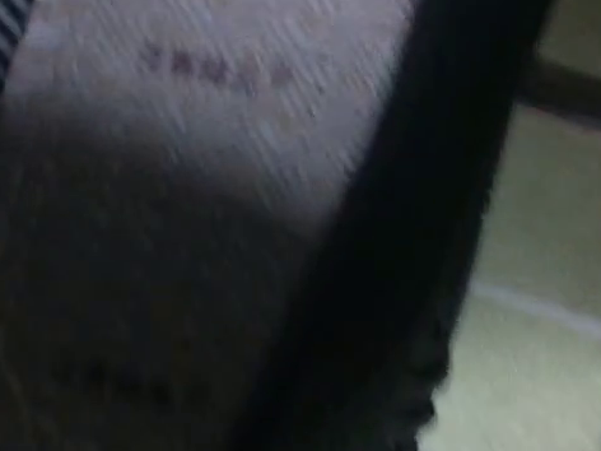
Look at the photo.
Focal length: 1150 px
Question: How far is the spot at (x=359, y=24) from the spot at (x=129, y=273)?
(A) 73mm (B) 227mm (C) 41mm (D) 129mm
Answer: (A)

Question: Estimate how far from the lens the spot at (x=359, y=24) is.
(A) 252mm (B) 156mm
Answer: (A)

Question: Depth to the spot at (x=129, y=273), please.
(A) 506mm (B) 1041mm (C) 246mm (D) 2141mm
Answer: (C)

